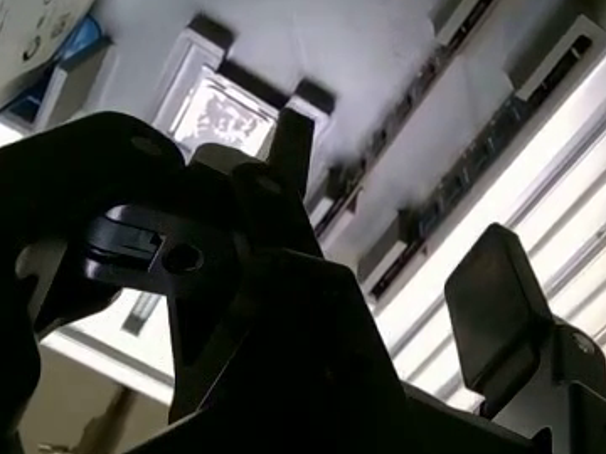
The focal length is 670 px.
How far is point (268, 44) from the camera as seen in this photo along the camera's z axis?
10.18 inches

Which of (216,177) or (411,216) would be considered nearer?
(216,177)

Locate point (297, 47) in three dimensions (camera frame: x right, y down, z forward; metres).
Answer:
(-0.002, -0.069, 0.258)

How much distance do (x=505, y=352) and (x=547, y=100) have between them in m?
0.133

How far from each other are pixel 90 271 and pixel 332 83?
0.182 metres

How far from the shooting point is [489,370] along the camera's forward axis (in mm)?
129

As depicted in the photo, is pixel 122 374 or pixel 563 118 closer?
pixel 563 118

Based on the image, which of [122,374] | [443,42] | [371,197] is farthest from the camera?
[122,374]

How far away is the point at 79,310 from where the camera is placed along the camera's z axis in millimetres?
97

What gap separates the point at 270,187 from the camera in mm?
116

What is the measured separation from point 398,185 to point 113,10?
13.2 centimetres

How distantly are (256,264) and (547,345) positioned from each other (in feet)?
0.179

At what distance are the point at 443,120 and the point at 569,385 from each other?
0.182 meters

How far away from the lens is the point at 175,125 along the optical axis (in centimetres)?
27.1

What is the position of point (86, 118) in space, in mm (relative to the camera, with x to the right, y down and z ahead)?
(-34, -17, 107)

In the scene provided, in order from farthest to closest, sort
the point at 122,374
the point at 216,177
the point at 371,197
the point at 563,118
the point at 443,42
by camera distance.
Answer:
1. the point at 122,374
2. the point at 371,197
3. the point at 563,118
4. the point at 443,42
5. the point at 216,177

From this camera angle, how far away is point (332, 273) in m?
0.099

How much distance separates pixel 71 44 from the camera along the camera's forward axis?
0.848 ft

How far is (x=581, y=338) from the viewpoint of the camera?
0.118 m

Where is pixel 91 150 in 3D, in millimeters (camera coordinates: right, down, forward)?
(-31, -11, 101)

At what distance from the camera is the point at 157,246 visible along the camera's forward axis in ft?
0.340

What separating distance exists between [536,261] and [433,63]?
4.29 inches
